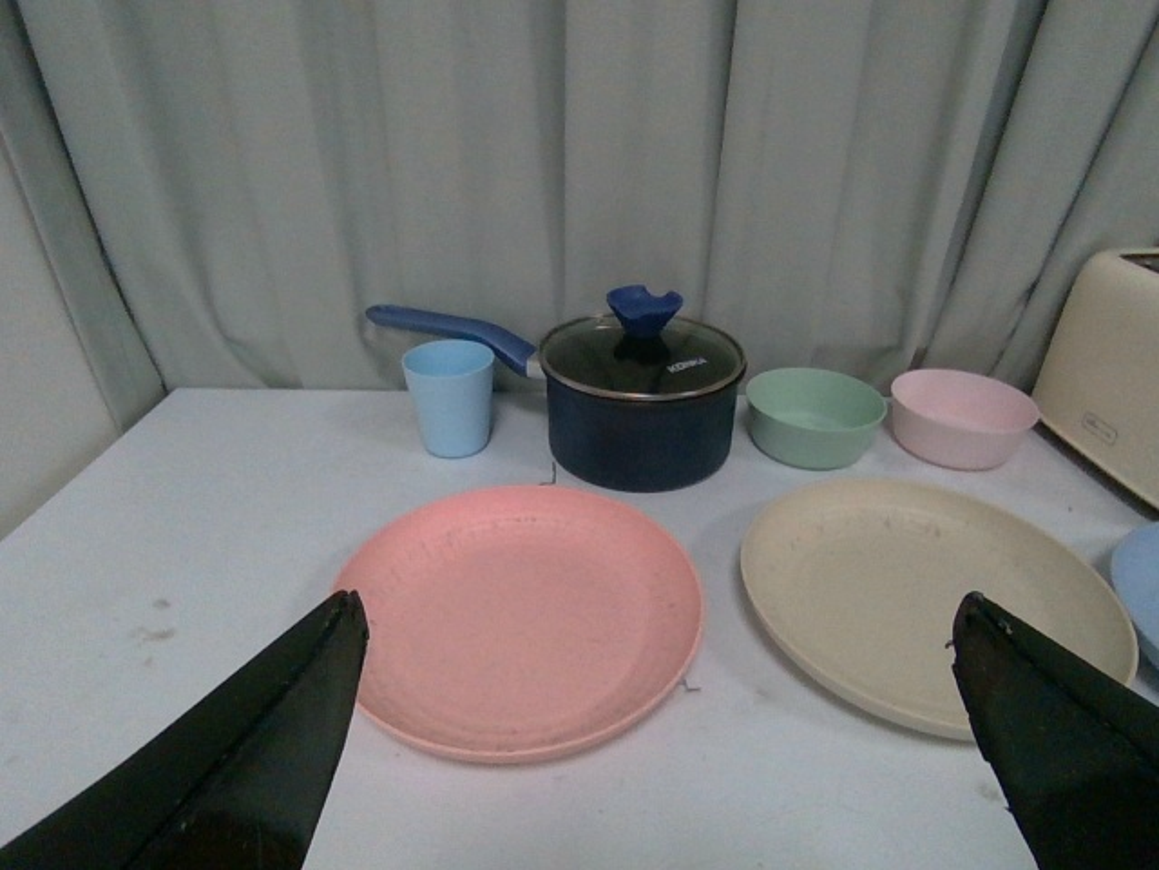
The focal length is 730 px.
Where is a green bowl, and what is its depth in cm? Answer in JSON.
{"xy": [815, 399], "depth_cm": 67.3}
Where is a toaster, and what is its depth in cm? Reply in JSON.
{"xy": [1096, 390], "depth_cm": 59.7}
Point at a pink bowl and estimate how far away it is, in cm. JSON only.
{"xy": [975, 406], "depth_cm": 66.8}
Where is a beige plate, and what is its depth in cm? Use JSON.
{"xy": [859, 570], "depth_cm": 48.9}
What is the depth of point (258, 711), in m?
0.07
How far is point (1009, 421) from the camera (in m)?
0.64
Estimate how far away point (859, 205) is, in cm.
60.7
